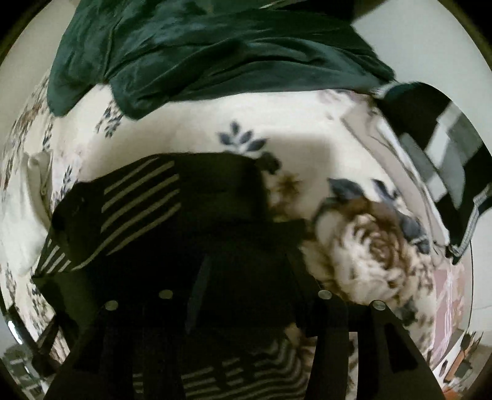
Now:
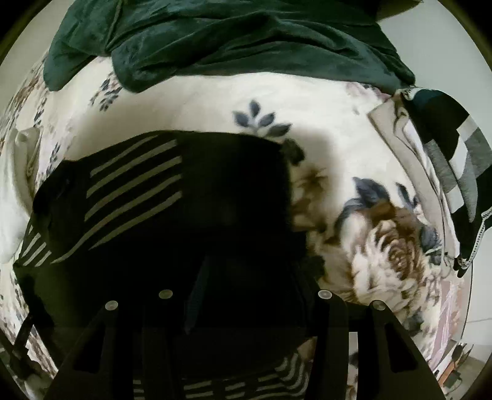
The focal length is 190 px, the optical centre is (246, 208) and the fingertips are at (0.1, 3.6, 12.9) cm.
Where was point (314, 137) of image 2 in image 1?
[289, 147]
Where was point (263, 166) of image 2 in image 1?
[244, 177]
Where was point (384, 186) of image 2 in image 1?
[358, 183]
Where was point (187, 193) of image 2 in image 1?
[185, 204]
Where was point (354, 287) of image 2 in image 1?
[335, 277]
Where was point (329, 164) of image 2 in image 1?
[303, 169]
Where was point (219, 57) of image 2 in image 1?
[202, 83]
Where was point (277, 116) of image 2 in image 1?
[255, 132]
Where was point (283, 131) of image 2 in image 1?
[260, 145]
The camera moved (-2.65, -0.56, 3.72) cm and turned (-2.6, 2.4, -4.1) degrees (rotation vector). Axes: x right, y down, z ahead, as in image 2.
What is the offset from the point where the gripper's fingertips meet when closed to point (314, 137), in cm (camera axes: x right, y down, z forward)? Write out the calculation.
Same point in image 1: (289, 147)
Lens distortion: too large to triangulate
Depth ~ 19.6 cm
Right of the camera ~ 7.7 cm
Down from the camera ~ -8.1 cm
From the fingertips = (right, down, depth) - fingertips = (7.7, -8.1, 19.6) - (0.1, 3.6, 12.9) = (7.6, -11.7, 6.7) cm
Would closing now pinch that exact spot? no
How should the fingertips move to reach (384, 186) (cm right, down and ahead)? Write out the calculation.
Same point in image 1: (358, 183)
Lens distortion: too large to triangulate
Depth ~ 19.0 cm
Right of the camera ~ 17.2 cm
Down from the camera ~ -2.8 cm
From the fingertips = (right, down, depth) - fingertips = (17.2, -2.8, 19.0) - (0.1, 3.6, 12.9) = (17.1, -6.4, 6.1) cm
Would closing now pinch that exact spot? no
